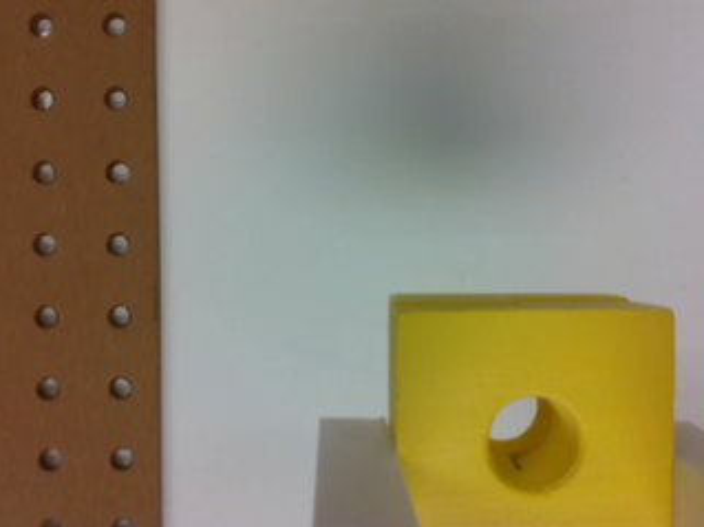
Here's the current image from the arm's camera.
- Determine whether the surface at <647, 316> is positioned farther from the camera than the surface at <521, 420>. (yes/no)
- No.
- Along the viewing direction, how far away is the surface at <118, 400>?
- Approximately 0.241 meters.
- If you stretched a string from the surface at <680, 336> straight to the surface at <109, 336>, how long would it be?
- Approximately 0.201 meters.
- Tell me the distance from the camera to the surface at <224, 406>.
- Approximately 0.242 meters.
